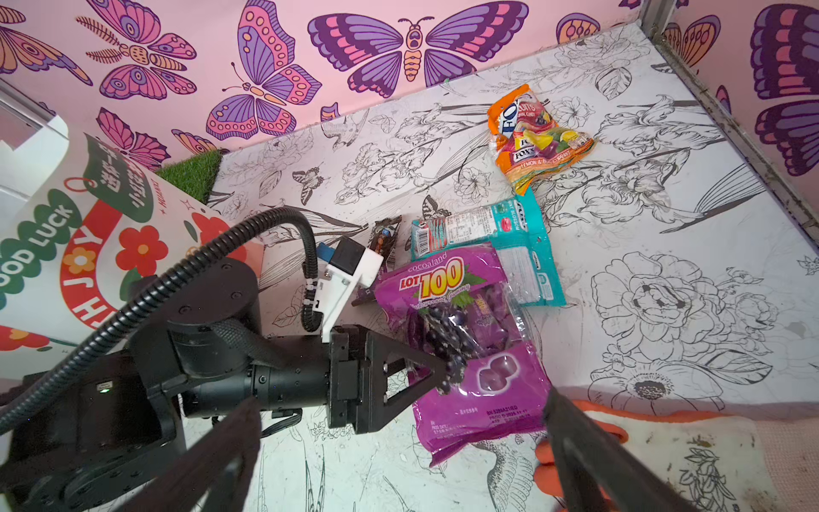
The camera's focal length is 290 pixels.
Comparing the purple glossy plastic grape-gummy bag at (448, 294) with the teal plastic packet at (507, 222), the fingertips are nearer to the purple glossy plastic grape-gummy bag.
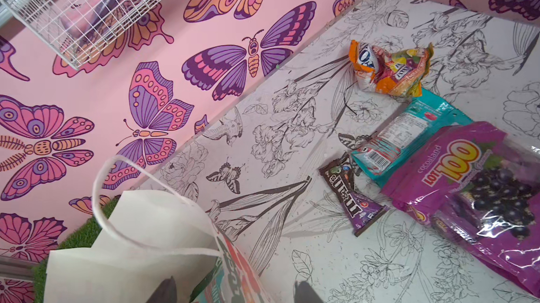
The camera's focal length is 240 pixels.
Comparing the green packet at (430, 114) with the purple bag at (479, 188), the fingertips are nearer to the purple bag.
